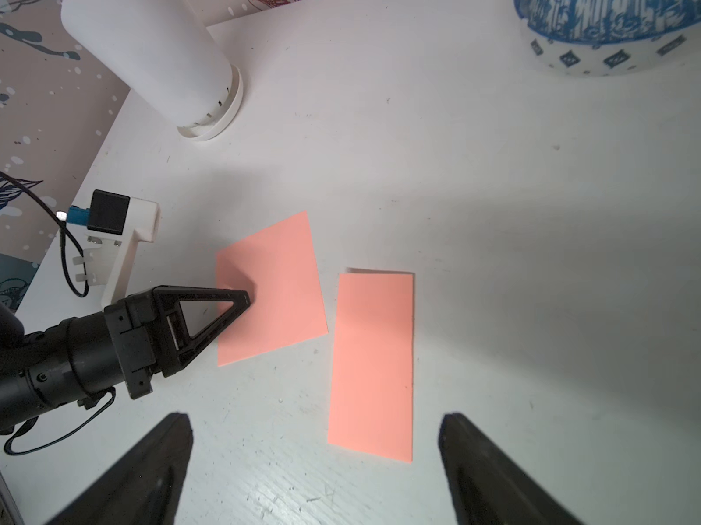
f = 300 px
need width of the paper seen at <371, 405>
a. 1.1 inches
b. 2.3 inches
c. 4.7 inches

b

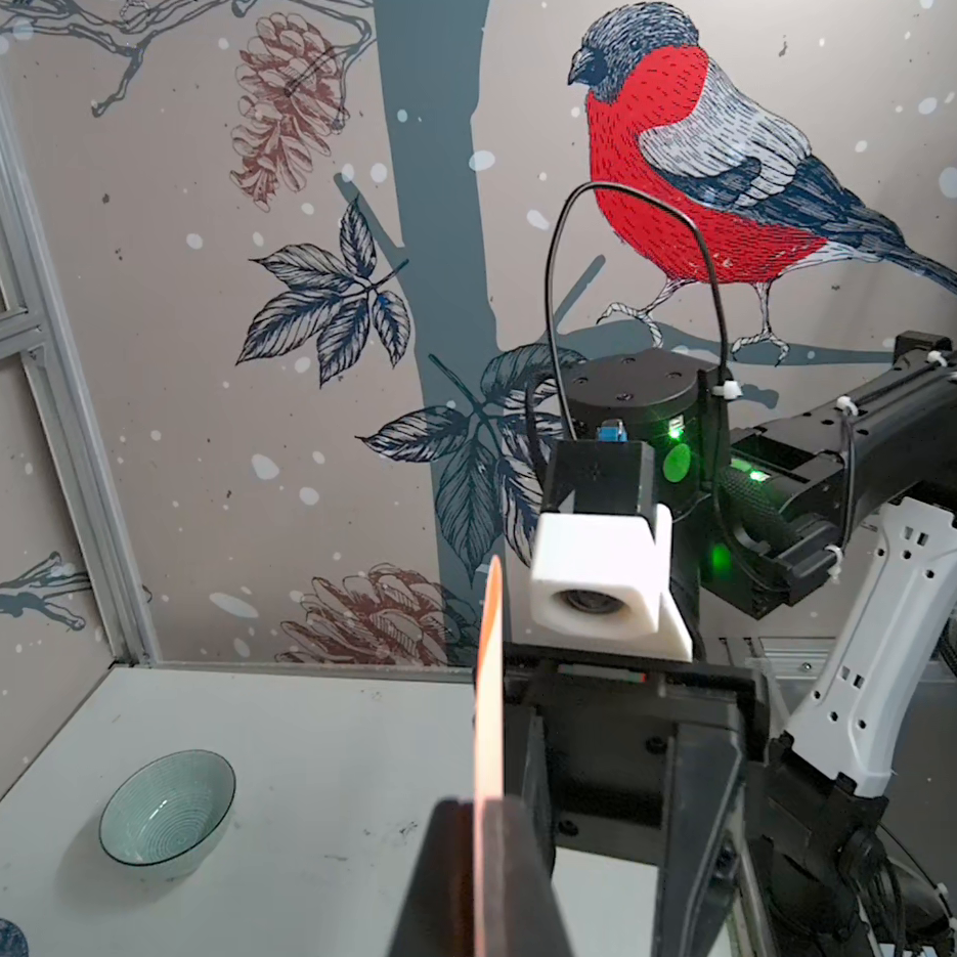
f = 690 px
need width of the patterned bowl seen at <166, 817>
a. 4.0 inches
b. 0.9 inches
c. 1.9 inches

a

